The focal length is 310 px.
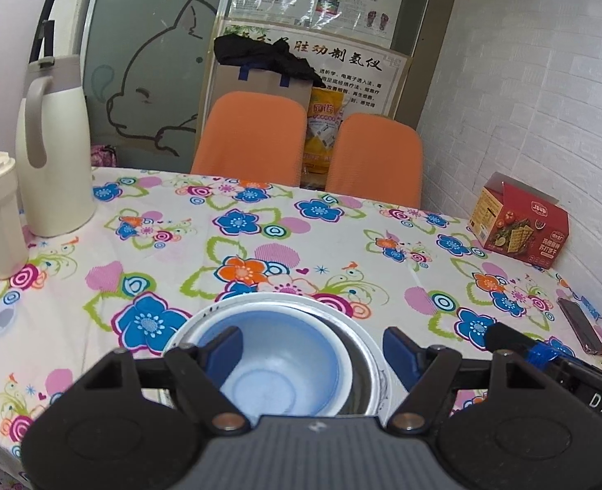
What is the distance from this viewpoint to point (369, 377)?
19.8 centimetres

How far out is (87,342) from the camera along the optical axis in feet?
0.776

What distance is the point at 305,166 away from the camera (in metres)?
1.385

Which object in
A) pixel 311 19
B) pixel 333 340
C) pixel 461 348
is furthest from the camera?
pixel 311 19

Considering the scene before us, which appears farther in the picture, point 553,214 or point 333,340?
point 553,214

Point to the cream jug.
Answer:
(51, 148)

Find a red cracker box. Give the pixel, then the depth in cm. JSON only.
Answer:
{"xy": [520, 226], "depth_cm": 55.2}

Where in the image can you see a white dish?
[302, 303]

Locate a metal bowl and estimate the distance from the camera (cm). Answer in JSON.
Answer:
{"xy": [359, 379], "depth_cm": 19.8}

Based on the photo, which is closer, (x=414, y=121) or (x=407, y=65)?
(x=407, y=65)

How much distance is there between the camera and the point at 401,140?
1075mm

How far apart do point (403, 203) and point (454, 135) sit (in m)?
0.391

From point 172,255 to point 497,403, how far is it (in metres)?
0.392

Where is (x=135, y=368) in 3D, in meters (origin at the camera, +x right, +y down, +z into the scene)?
(-0.052, 0.037, 0.079)

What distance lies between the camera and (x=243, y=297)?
0.252 meters

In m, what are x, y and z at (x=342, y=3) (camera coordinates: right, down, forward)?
(0.172, -1.149, 1.108)

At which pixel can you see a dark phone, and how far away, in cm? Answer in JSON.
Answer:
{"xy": [580, 326], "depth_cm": 38.6}

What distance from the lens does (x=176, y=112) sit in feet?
4.583

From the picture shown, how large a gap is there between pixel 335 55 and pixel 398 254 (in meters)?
1.199

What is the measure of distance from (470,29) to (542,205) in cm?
99.2

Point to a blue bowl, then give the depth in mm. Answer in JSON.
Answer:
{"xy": [278, 367], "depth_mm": 237}

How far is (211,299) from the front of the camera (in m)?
0.330

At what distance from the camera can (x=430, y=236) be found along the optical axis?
585mm
